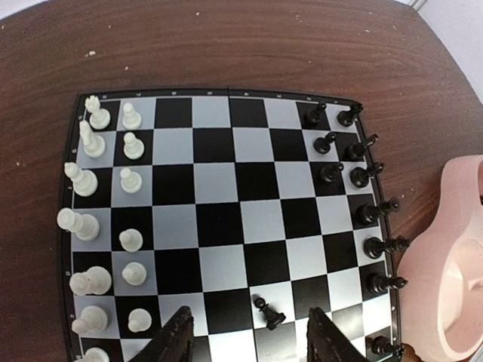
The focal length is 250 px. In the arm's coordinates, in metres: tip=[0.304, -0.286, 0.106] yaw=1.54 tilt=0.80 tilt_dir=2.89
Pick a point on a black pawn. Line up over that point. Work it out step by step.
Black pawn: pixel (274, 318)
Where the gripper would land: (225, 301)
Gap right in the picture ≈ 0.033 m
Gap up in the picture ≈ -0.012 m
Picture right, in the arm's axes = (cos(yaw), sin(yaw)) = (cos(1.54), sin(1.54)) = (0.031, 1.000)
Picture up, in the arm's axes = (-sin(yaw), cos(yaw)) = (-1.000, 0.031)
Move = gap right × picture right + gap up × picture up = 0.033 × (0.031, 1.000) + (-0.012) × (-1.000, 0.031) = (0.013, 0.033) m
New position = tip + move = (0.304, -0.286) + (0.013, 0.033) = (0.317, -0.253) m
Length of the move = √(0.013² + 0.033²) = 0.035 m
Lined up before moving (within 0.02 m)? 0.035 ≥ 0.02, so no
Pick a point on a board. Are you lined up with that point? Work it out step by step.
Board: pixel (235, 216)
Where the gripper would land: (225, 301)
Gap right in the picture ≈ 0.005 m
Gap up in the picture ≈ 0.061 m
Picture right, in the arm's axes = (cos(yaw), sin(yaw)) = (cos(1.54), sin(1.54)) = (0.031, 1.000)
Picture up, in the arm's axes = (-sin(yaw), cos(yaw)) = (-1.000, 0.031)
Move = gap right × picture right + gap up × picture up = 0.005 × (0.031, 1.000) + 0.061 × (-1.000, 0.031) = (-0.061, 0.007) m
New position = tip + move = (0.304, -0.286) + (-0.061, 0.007) = (0.243, -0.279) m
Length of the move = √((-0.061)² + 0.007²) = 0.061 m
Lined up (within 0.02 m)? 0.061 ≥ 0.02, so no
